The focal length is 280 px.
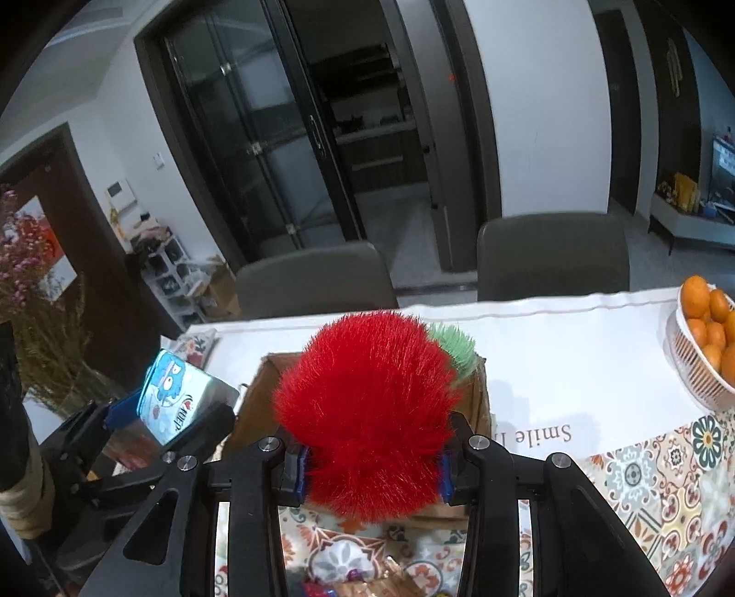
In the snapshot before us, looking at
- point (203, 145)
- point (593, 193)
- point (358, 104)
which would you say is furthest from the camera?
point (358, 104)

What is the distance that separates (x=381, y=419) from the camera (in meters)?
0.078

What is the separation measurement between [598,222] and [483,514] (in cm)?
62.7

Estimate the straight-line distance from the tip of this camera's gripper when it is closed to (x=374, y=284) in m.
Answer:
0.424

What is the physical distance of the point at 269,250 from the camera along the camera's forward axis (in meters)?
1.670

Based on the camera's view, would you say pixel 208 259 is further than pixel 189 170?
Yes

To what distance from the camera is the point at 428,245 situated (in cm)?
207.8

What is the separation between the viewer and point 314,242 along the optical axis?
1.589 metres

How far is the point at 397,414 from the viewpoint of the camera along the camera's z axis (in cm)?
7.9

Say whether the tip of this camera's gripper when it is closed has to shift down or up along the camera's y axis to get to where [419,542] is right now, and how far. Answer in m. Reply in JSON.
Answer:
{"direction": "down", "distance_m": 0.222}

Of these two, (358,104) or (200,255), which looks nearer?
(200,255)

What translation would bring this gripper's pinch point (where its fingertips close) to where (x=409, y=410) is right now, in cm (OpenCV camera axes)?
(1.0, -0.9, -4.9)

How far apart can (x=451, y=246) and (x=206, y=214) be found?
57.97 inches

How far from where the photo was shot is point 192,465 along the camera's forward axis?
6.1 centimetres

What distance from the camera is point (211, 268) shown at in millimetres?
1533

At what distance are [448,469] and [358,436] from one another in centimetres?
2.8

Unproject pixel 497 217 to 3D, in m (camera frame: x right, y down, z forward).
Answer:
(0.578, -0.457, 1.162)

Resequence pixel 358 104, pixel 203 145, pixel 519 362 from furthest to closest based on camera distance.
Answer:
pixel 358 104
pixel 203 145
pixel 519 362

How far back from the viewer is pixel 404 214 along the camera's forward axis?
2.605m

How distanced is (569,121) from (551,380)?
1144 mm

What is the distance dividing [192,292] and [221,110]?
108.9 centimetres

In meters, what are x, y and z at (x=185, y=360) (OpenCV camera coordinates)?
(-0.407, 0.097, 0.518)

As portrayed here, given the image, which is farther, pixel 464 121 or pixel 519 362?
pixel 464 121

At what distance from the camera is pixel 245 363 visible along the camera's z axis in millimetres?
541

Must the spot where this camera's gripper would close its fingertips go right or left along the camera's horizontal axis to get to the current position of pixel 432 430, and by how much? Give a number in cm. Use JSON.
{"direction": "right", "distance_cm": 1.7}

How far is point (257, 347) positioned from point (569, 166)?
1.372 metres

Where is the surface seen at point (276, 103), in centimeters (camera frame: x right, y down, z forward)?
(-45.4, -101.1, 100.8)
